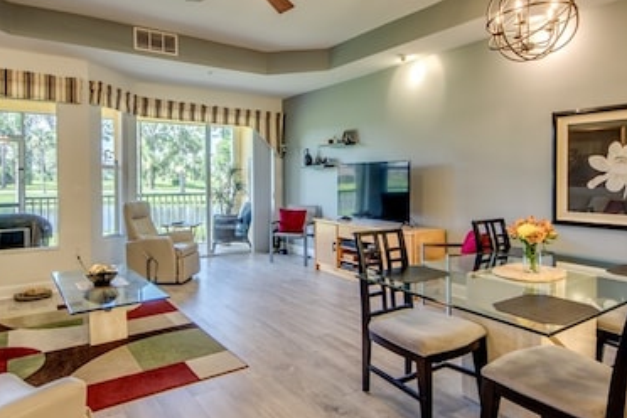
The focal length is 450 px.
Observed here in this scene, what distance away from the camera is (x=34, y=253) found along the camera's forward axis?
15.3 ft

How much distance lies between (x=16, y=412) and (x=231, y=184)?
617cm

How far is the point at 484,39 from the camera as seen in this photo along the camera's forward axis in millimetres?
4438

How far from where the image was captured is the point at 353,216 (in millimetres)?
5883

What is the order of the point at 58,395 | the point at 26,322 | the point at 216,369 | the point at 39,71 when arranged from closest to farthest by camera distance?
the point at 58,395 → the point at 216,369 → the point at 26,322 → the point at 39,71

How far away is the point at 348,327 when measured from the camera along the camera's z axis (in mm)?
3787

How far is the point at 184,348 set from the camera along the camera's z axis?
327cm

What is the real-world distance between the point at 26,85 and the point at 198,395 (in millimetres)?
3813

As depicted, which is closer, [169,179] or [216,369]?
[216,369]

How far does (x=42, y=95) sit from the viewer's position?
14.8 feet

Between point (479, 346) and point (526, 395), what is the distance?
0.63 metres

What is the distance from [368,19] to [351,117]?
163 centimetres

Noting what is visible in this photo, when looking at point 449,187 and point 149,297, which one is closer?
point 149,297

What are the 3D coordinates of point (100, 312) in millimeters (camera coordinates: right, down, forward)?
(-1592, 768, 3204)

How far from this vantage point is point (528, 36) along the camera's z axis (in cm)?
263

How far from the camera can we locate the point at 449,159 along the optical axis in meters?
4.90

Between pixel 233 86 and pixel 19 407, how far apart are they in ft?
18.4

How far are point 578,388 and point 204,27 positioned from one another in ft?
14.8

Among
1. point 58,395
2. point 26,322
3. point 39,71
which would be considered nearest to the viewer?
point 58,395

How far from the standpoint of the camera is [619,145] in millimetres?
3601

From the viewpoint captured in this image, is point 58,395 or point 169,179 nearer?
point 58,395

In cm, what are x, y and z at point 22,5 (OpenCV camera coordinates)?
(-275, -192, 395)

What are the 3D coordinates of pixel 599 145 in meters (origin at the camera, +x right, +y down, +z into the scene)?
(2.24, -0.50, 3.71)
